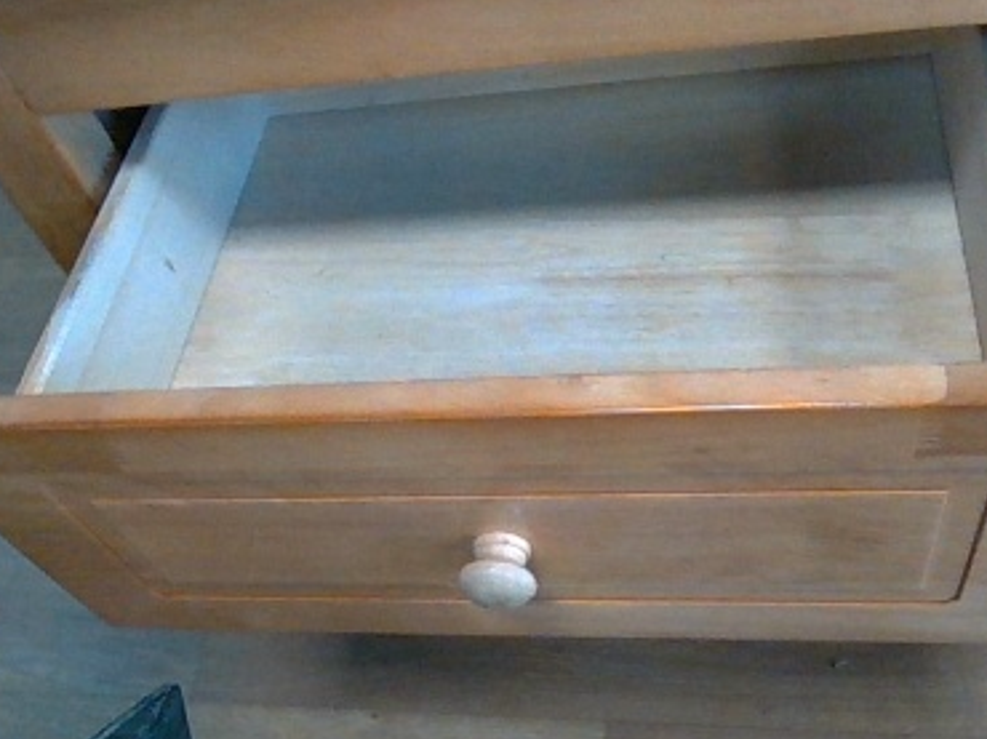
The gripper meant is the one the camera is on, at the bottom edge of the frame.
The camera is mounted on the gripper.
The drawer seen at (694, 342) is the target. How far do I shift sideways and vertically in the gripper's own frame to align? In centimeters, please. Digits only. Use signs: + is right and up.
[6.0, -9.4]
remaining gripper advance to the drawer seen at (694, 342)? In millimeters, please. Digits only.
311
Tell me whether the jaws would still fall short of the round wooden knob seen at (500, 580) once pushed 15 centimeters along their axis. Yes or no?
yes
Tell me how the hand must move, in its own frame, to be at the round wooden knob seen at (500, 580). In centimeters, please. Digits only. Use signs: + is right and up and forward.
[-1.4, -13.2, 20.5]
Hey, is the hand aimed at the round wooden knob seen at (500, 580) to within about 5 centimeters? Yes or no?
no
